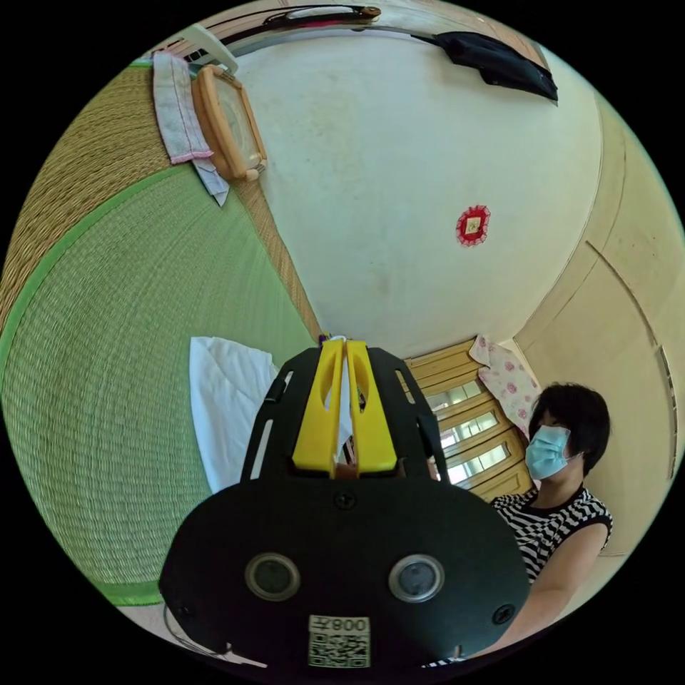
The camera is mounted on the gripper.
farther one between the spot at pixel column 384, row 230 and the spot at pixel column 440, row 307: the spot at pixel column 440, row 307
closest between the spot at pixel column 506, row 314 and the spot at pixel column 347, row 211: the spot at pixel column 347, row 211
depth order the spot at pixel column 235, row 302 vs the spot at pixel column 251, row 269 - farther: the spot at pixel column 251, row 269
